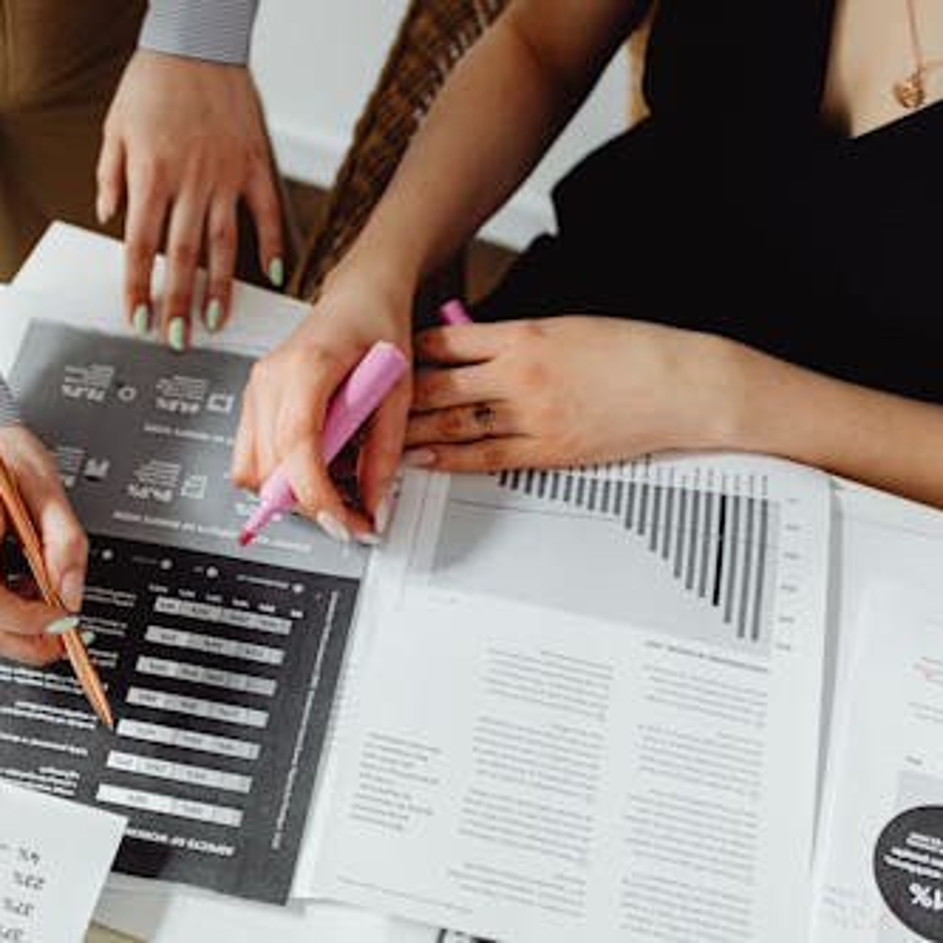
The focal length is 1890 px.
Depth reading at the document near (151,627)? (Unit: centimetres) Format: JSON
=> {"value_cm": 82.3}
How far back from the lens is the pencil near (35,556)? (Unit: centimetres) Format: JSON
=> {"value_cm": 81.5}
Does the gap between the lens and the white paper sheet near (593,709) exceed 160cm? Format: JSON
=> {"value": false}
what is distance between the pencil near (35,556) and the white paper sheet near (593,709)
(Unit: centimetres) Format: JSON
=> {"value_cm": 24.7}
